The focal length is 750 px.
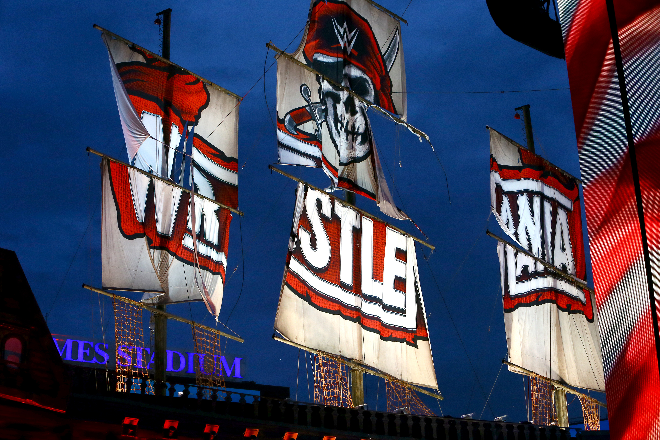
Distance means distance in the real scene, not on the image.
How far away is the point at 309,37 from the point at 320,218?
268 inches

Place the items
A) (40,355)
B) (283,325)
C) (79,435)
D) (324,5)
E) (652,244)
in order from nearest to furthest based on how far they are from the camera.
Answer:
(652,244) → (40,355) → (79,435) → (283,325) → (324,5)

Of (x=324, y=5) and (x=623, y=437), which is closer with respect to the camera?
(x=623, y=437)

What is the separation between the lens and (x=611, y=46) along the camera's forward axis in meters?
6.80

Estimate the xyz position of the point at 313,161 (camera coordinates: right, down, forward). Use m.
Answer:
(-0.53, -1.92, 24.61)

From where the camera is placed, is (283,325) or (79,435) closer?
(79,435)

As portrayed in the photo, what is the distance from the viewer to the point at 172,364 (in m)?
37.2

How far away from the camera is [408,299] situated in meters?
25.4

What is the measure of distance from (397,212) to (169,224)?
26.8 feet

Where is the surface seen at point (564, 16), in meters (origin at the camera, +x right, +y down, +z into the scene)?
(2.34, -2.04, 7.51)

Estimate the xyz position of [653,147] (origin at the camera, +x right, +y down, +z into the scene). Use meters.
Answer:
(2.70, -0.60, 6.27)

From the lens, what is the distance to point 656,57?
252 inches

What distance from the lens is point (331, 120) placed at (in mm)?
25906

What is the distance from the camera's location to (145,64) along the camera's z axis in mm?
23641

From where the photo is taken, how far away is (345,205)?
2511 centimetres

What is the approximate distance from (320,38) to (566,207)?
508 inches

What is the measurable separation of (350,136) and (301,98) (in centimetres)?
244

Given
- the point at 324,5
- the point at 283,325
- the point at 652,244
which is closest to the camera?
the point at 652,244

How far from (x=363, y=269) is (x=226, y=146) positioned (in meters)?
6.19

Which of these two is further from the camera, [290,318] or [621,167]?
[290,318]

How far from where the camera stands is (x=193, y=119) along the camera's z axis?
24578mm

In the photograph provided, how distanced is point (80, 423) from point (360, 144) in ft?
50.0

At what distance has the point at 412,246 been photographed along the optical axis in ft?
86.9
